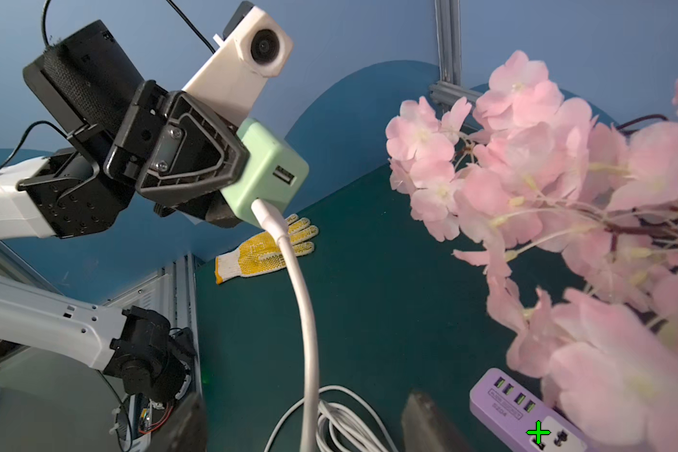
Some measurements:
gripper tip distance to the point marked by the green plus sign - 14 in.
